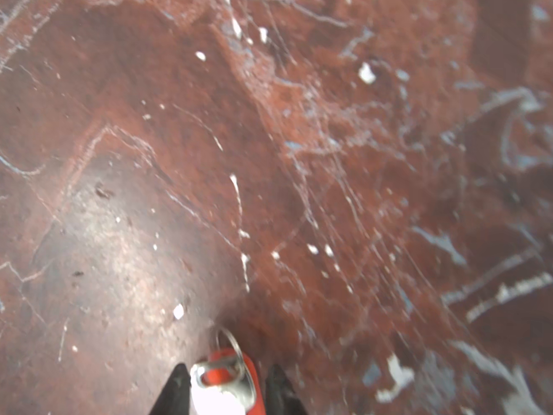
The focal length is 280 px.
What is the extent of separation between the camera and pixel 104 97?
0.358 ft

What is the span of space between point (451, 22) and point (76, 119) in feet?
0.493

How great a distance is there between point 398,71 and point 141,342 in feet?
0.467

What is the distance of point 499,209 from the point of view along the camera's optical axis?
12.1 centimetres

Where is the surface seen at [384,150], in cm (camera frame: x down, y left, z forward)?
(-2.0, -3.9, 11.8)

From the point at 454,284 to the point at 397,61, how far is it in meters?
0.081

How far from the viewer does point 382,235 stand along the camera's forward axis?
0.117m

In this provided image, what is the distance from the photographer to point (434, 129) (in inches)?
4.69

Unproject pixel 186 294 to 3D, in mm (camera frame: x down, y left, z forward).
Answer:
(34, 37, 111)

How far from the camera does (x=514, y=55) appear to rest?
12.1cm

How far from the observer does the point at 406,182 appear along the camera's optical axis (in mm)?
118

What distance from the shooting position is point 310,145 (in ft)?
0.379

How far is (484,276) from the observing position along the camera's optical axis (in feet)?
0.394

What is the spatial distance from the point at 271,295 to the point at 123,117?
92mm
